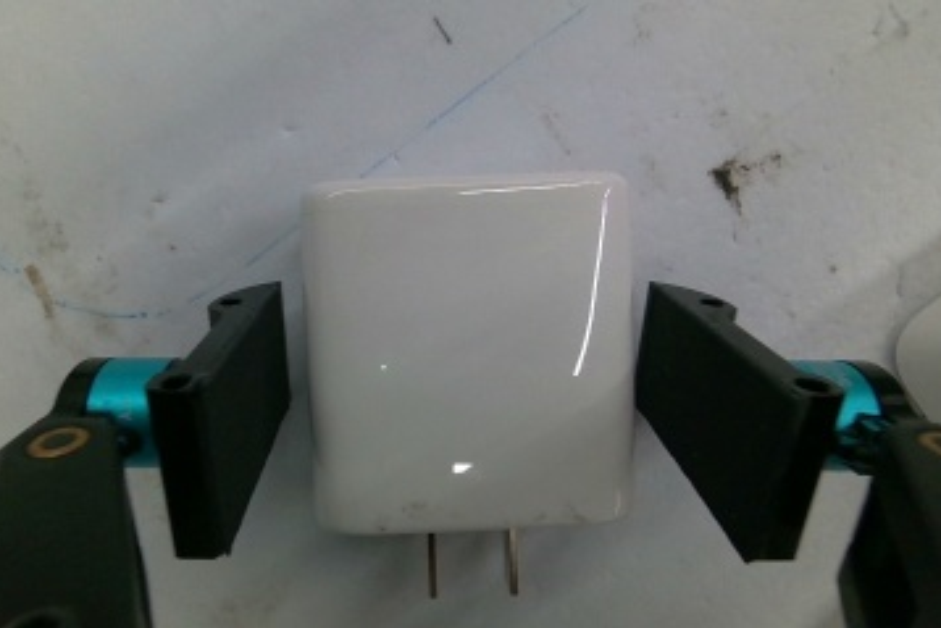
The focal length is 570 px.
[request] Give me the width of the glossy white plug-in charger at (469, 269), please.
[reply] 44 millimeters.
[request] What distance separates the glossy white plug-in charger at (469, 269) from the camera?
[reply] 77 millimeters.
